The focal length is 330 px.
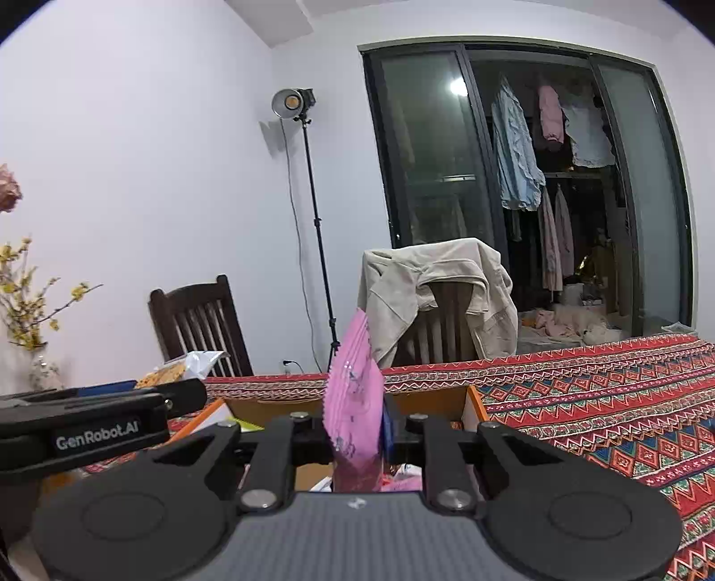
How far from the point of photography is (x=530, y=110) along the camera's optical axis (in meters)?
2.00

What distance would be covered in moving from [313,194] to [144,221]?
3.508ft

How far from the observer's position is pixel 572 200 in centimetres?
267.9

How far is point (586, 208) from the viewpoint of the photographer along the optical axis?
9.070 ft

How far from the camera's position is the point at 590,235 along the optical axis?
9.420 ft

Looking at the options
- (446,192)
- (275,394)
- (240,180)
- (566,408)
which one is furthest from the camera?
(446,192)

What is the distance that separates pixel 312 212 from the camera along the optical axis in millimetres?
1722

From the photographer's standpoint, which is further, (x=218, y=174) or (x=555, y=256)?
(x=555, y=256)

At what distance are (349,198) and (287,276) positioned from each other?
1.816 feet

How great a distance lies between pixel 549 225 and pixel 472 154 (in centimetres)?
131.6

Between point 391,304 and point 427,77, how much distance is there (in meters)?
1.59

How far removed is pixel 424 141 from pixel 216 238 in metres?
1.36

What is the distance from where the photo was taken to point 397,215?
1.84 metres

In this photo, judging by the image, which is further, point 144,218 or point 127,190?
point 144,218

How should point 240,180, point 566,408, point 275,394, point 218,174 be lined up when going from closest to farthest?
point 566,408 < point 275,394 < point 218,174 < point 240,180

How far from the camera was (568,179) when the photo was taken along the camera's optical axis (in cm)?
256.3

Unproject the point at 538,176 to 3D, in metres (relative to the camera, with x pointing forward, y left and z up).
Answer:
(2.021, -1.328, 1.079)

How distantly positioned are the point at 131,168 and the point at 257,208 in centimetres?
76.1

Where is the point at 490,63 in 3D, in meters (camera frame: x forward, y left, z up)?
(1.702, -0.951, 1.872)

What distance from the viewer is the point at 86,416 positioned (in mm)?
86

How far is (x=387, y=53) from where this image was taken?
1583 millimetres

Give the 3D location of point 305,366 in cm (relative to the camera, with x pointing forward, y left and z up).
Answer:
(177.2, 28.7, -23.5)

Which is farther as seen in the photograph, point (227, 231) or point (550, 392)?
point (227, 231)
